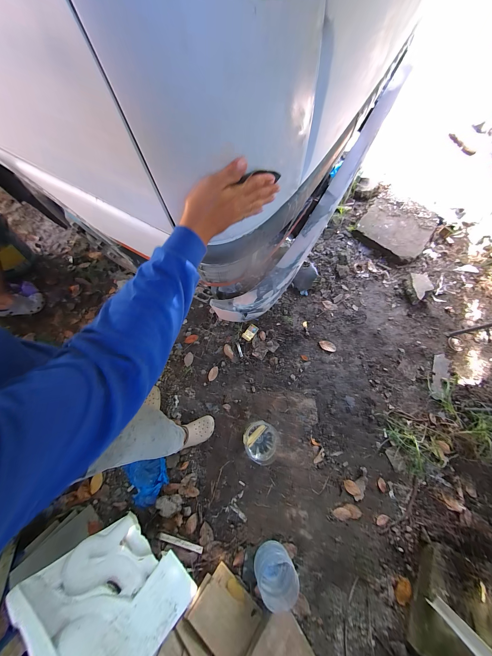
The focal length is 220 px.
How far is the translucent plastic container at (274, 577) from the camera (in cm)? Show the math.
Endpoints: (264, 542), (287, 612)
Actual size: about 31.5 cm
Size in the image = sqrt((287 - 264)^2 + (612 - 542)^2) = 74 px
Depth = focal length * actual size / size in the image = 220 * 31.5 / 74 = 93.6 cm
